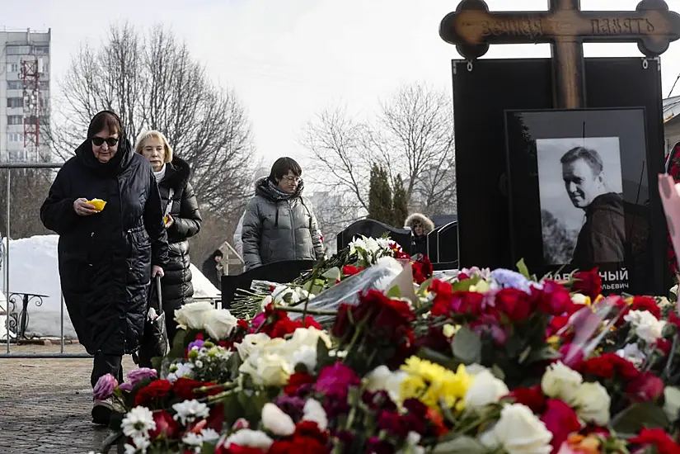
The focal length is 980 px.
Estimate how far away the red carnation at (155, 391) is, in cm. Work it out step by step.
Endpoints: (134, 405), (169, 382)
True size ~ 9.3 cm
Size in pixels = sqrt((169 - 134)**2 + (405 - 382)**2) = 42 px
Distance from the camera = focal length * true size / size in pixels = 980 * 9.3 / 42 = 217.0 cm
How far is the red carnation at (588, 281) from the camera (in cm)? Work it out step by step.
Endpoints: (593, 268), (593, 299)
True size ~ 7.0 cm
Size in pixels = 299 - 268 = 31 px
Distance from the camera = focal length * true size / size in pixels = 980 * 7.0 / 31 = 221.3 cm
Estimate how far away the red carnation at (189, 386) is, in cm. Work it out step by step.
Endpoints: (172, 392), (221, 389)
True size ~ 10.0 cm
Size in pixels = sqrt((221 - 172)**2 + (392 - 389)**2) = 49 px
Distance from the camera = focal length * true size / size in pixels = 980 * 10.0 / 49 = 200.0 cm
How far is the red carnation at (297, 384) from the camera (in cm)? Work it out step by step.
Endpoints: (307, 373), (288, 395)
True size ~ 4.6 cm
Size in pixels = sqrt((307 - 288)**2 + (395 - 373)**2) = 29 px
Distance from the camera = focal length * true size / size in pixels = 980 * 4.6 / 29 = 155.4 cm
